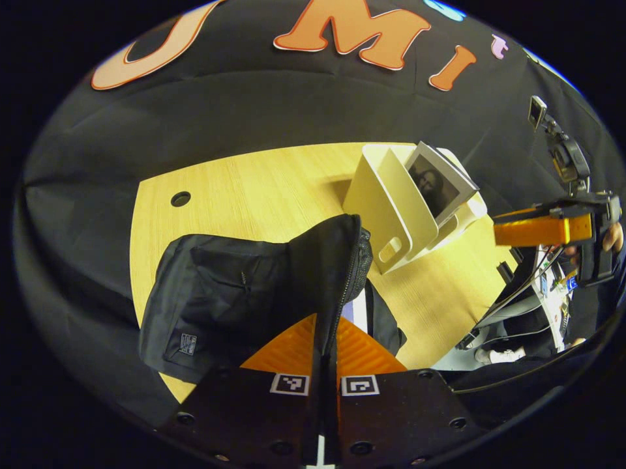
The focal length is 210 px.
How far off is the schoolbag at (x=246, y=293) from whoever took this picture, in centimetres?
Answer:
30.0
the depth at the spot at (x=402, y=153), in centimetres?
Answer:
41.5
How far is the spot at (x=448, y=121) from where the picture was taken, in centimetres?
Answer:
54.2
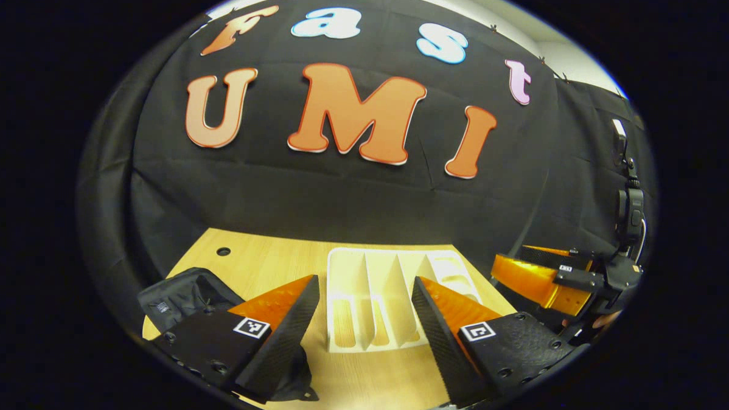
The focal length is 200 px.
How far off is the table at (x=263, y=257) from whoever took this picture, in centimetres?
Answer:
53.4
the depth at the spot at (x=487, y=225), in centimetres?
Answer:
65.8
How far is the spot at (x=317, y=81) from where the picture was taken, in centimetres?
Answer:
37.7
